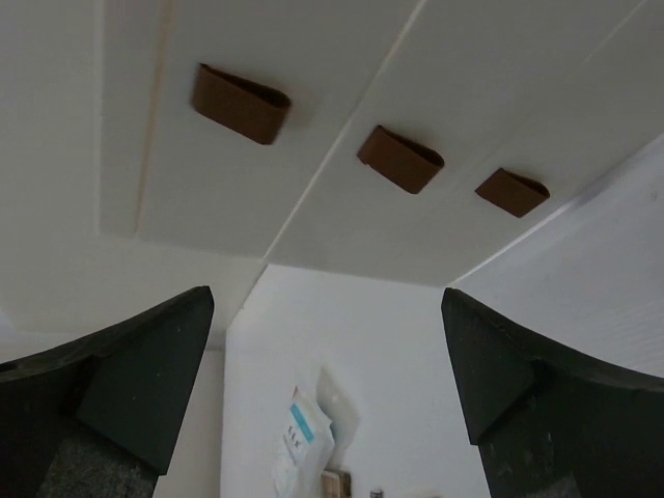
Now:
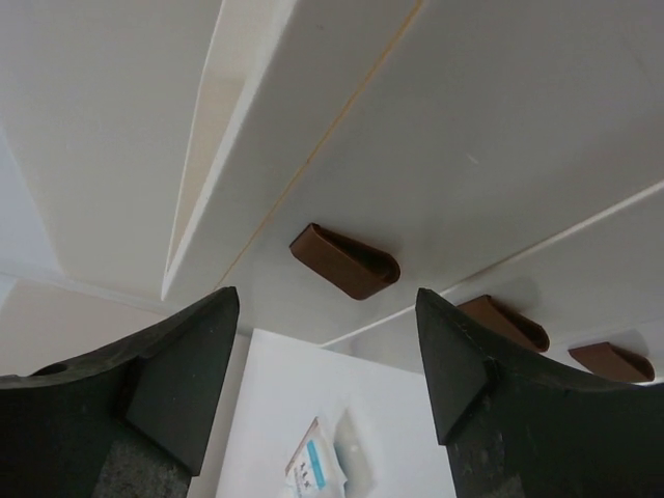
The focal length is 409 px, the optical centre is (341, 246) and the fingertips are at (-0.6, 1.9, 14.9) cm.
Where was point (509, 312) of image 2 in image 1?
[411, 143]
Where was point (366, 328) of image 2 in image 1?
[298, 206]
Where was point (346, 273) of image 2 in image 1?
[246, 112]
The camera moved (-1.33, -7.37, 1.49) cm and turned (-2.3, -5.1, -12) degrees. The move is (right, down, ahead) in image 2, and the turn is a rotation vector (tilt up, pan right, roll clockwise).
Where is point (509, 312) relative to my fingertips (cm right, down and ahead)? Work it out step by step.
Match in image 1: (411, 143)
Lens distortion: small
Corrected for the turn = (411, 143) rotated by (2.3, 5.1, 12) degrees = (472, 144)
Disparity in y = 144 − 312 = -168 px
Pixels from centre = 144 − 246 = -102 px
Depth = (focal length × move down − pixels from centre × move ahead) ÷ disparity = (409 × (-7.37) − (-102) × 1.49) ÷ (-168) = (-3014.33 − (-151.98)) ÷ (-168) = -2862.35 ÷ (-168) = 17.0 cm
Right of the camera = (x − centre x) × depth ÷ focal length = (509 − 341) × 17.0 ÷ 409 = 7.0 cm
Down from the camera = (y − centre y) × depth ÷ focal length = (312 − 246) × 17.0 ÷ 409 = 2.7 cm
Offset = (right, down, depth) − fingertips = (7.0, 2.7, 17.0) − (-0.6, 1.9, 14.9) = (7.6, 0.8, 2.1) cm
Between the fingers? no
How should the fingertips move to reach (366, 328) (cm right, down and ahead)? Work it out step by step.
Match in image 1: (298, 206)
Lens distortion: small
Corrected for the turn = (298, 206) rotated by (2.3, 5.1, 12) degrees = (345, 185)
Disparity in y = 185 − 328 = -143 px
Pixels from centre = 185 − 246 = -61 px
Depth = (focal length × move down − pixels from centre × move ahead) ÷ disparity = (409 × (-7.37) − (-61) × 1.49) ÷ (-143) = (-3014.33 − (-90.89)) ÷ (-143) = -2923.44 ÷ (-143) = 20.4 cm
Right of the camera = (x − centre x) × depth ÷ focal length = (366 − 341) × 20.4 ÷ 409 = 1.2 cm
Down from the camera = (y − centre y) × depth ÷ focal length = (328 − 246) × 20.4 ÷ 409 = 4.1 cm
Offset = (right, down, depth) − fingertips = (1.2, 4.1, 20.4) − (-0.6, 1.9, 14.9) = (1.8, 2.2, 5.5) cm
Between the fingers? no
